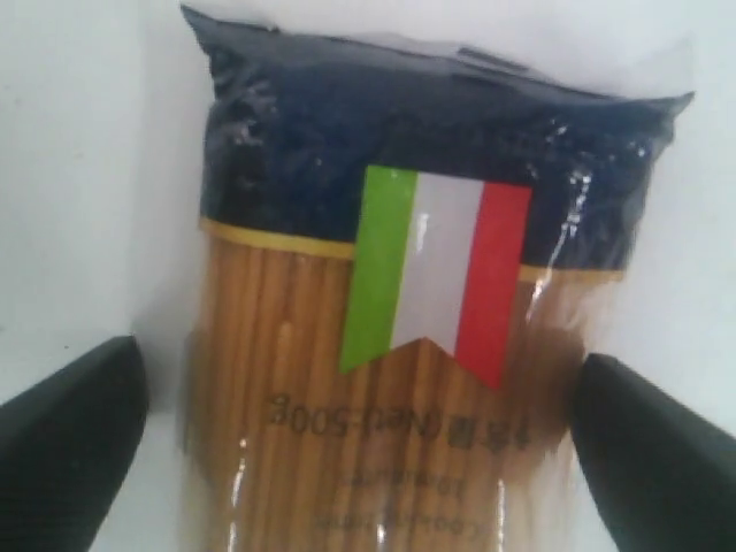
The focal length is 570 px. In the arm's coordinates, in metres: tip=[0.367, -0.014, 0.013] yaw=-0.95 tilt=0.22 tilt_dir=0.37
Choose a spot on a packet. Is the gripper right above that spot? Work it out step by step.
Packet: pixel (288, 357)
Where the gripper would land: (373, 411)
Gap right in the picture ≈ -0.017 m
Gap up in the picture ≈ 0.019 m
Picture right, in the arm's axes = (cos(yaw), sin(yaw)) = (cos(-0.95), sin(-0.95)) = (0.582, -0.813)
Picture up, in the arm's axes = (-sin(yaw), cos(yaw)) = (0.813, 0.582)
Move = gap right · picture right + gap up · picture up = -0.017 · (0.582, -0.813) + 0.019 · (0.813, 0.582) = (0.006, 0.025) m
Target = tip + move = (0.367, -0.014) + (0.006, 0.025) = (0.373, 0.011) m
Length of the move = √(0.006² + 0.025²) = 0.026 m
Lined up (within 0.02 m)? 0.026 ≥ 0.02, so no
